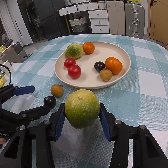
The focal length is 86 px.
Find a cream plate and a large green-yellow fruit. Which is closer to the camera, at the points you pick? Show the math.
Cream plate: pixel (127, 58), depth ≈ 20.9 cm
Large green-yellow fruit: pixel (82, 114), depth ≈ 9.5 cm
Compare the depths: 9.5 < 20.9
Answer: large green-yellow fruit
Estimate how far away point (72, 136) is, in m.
0.135
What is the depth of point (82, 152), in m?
0.112
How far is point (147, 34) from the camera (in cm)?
139.0
